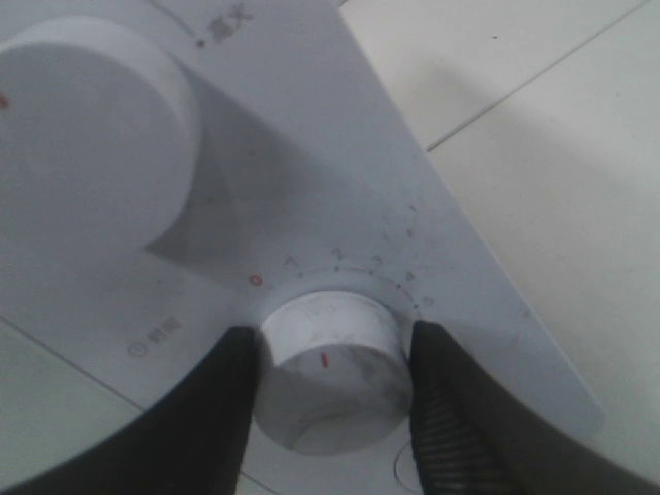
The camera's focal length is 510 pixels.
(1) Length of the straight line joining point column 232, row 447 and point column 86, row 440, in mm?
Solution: 60mm
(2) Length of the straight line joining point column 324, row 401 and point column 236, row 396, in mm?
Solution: 22mm
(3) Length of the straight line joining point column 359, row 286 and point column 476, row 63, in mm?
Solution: 388mm
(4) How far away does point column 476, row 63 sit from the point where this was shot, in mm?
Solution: 455mm
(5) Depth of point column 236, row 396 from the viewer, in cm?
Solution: 9.8cm
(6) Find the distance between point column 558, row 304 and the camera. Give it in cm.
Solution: 23.6cm
